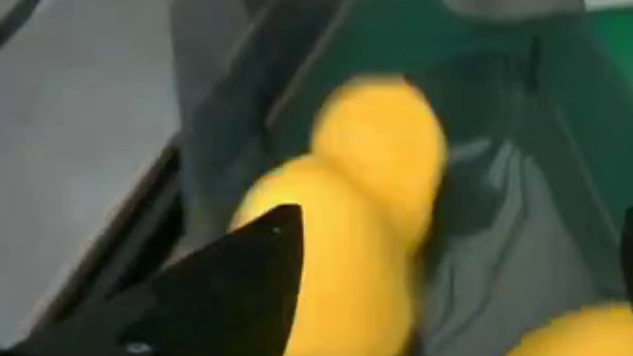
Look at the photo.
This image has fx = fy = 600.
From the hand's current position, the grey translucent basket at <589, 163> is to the right.
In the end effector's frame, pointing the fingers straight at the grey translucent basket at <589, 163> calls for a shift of 68 millimetres to the right and 48 millimetres down.
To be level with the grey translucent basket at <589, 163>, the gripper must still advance 146 millimetres.
